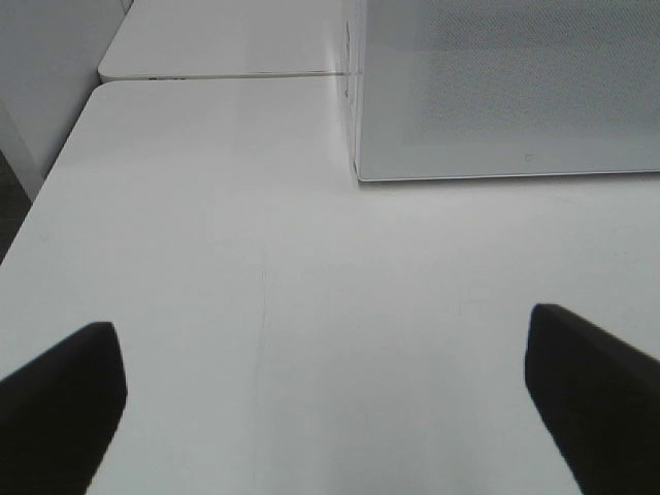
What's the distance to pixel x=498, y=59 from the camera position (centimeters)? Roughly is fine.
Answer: about 43 centimeters
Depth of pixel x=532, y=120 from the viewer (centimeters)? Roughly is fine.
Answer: about 48 centimeters
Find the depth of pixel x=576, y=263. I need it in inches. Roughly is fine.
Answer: about 18 inches
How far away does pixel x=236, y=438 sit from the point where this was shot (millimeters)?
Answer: about 360 millimeters
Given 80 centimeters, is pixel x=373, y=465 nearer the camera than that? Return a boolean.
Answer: true
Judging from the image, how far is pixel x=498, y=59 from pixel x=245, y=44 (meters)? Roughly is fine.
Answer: about 0.45 meters
